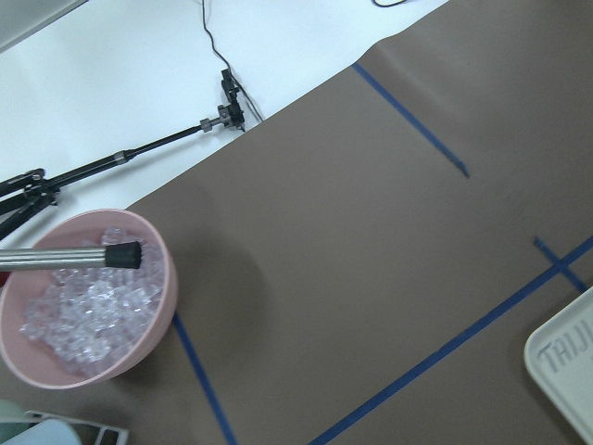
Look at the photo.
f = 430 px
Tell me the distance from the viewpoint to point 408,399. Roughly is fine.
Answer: About 43 cm.
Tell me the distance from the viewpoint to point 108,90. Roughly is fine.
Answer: About 68 cm.
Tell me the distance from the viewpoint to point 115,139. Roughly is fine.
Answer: About 63 cm.
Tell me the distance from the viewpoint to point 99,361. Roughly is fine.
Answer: About 44 cm.
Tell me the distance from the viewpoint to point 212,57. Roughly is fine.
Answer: About 69 cm.
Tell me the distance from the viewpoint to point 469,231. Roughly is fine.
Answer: About 51 cm.
